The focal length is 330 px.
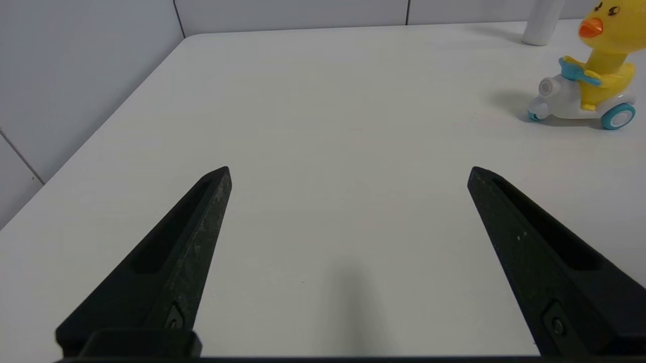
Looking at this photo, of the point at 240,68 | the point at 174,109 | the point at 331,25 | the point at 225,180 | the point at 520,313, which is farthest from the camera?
the point at 331,25

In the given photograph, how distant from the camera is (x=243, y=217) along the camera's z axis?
241mm

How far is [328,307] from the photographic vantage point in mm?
184

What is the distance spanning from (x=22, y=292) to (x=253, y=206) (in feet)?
0.495

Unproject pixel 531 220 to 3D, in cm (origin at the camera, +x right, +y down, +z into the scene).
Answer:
(6.1, 1.1, 9.4)

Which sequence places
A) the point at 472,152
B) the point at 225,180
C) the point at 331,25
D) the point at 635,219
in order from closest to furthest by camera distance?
the point at 225,180
the point at 635,219
the point at 472,152
the point at 331,25

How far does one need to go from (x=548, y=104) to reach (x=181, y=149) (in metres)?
0.358

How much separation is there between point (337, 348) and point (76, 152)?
1.118 ft

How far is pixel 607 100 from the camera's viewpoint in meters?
0.291

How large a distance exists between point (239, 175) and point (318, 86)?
0.185 m

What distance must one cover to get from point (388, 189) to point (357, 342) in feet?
0.405

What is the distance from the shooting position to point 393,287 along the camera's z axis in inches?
7.59

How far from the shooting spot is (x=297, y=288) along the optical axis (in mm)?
195

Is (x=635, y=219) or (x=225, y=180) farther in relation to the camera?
(x=635, y=219)

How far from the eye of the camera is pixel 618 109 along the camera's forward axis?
0.292 m

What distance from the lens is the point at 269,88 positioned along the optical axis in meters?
0.408

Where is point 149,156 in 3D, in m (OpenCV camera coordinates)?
(-0.165, -0.026, 0.308)

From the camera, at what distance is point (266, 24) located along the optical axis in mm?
586

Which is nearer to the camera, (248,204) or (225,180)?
(225,180)

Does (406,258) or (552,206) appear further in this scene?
(552,206)

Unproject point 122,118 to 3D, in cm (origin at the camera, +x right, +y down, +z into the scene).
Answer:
(-22.8, -7.5, 36.8)

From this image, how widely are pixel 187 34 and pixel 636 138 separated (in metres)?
0.657

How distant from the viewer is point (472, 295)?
0.186 m
